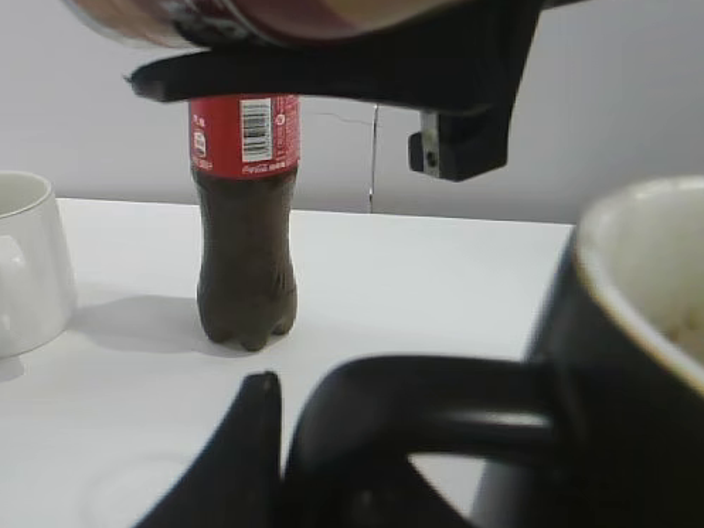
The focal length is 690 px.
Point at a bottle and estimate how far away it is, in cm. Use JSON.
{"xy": [245, 138], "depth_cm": 36.1}
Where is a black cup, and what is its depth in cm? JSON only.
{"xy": [604, 432], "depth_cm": 6.8}
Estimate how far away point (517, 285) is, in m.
0.493
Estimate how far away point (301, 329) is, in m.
0.438
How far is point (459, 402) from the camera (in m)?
0.076
